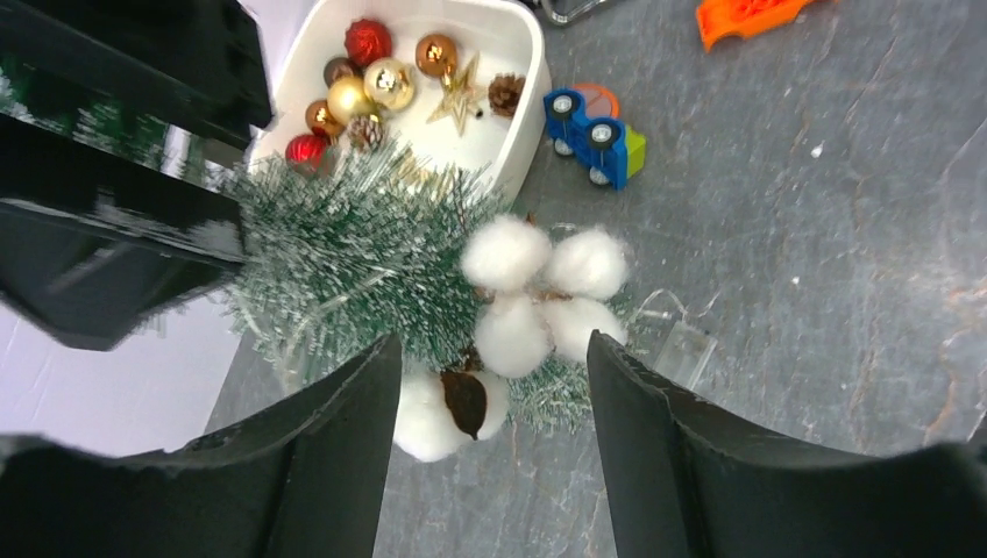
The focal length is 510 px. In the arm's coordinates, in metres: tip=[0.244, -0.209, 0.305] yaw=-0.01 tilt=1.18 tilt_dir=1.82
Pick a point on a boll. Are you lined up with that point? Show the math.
Boll: at (587, 264)
Spot straight below the gripper: (569, 355)
Gap right in the picture ≈ 0.006 m
Gap up in the picture ≈ 0.037 m
Picture right, in the arm's axes = (cos(yaw), sin(yaw)) = (cos(-0.01), sin(-0.01)) = (1.000, -0.010)
Picture up, in the arm's axes = (-sin(yaw), cos(yaw)) = (0.010, 1.000)
Move = gap right × picture right + gap up × picture up = 0.006 × (1.000, -0.010) + 0.037 × (0.010, 1.000) = (0.006, 0.037) m
Goal = tip + move = (0.244, -0.209) + (0.006, 0.037) = (0.250, -0.172) m
Distance to move = √(0.006² + 0.037²) = 0.037 m
Lined up (within 0.02 m)? 0.037 ≥ 0.02, so no
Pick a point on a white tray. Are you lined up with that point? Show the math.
White tray: at (491, 26)
Spot straight below the gripper: (569, 355)
Gap right in the picture ≈ -0.148 m
Gap up in the picture ≈ 0.337 m
Picture right, in the arm's axes = (cos(yaw), sin(yaw)) = (cos(-0.01), sin(-0.01)) = (1.000, -0.010)
Picture up, in the arm's axes = (-sin(yaw), cos(yaw)) = (0.010, 1.000)
Move = gap right × picture right + gap up × picture up = -0.148 × (1.000, -0.010) + 0.337 × (0.010, 1.000) = (-0.145, 0.338) m
Goal = tip + move = (0.244, -0.209) + (-0.145, 0.338) = (0.099, 0.129) m
Distance to move = √((-0.145)² + 0.338²) = 0.368 m
Lined up (within 0.02 m)? 0.368 ≥ 0.02, so no
